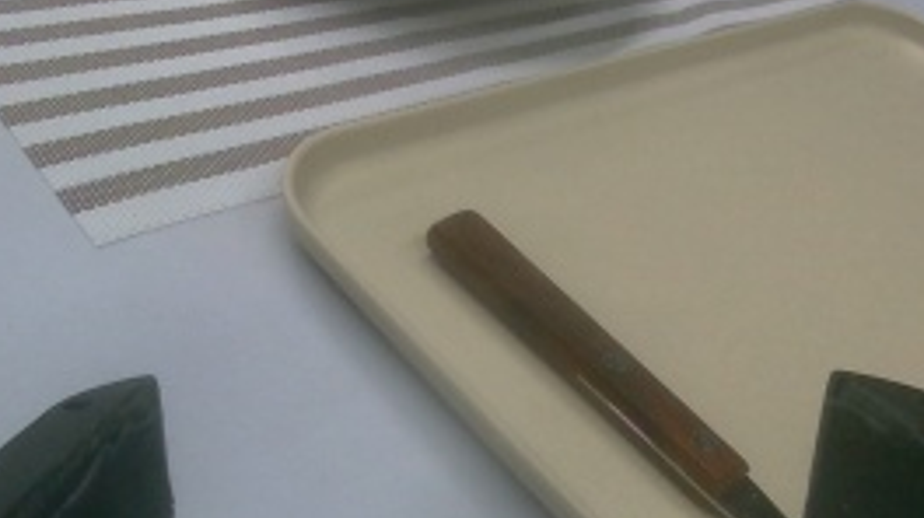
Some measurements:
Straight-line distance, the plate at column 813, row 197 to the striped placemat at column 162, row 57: 24 centimeters.
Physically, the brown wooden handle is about 10 centimeters in length.
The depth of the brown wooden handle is 20 centimeters.
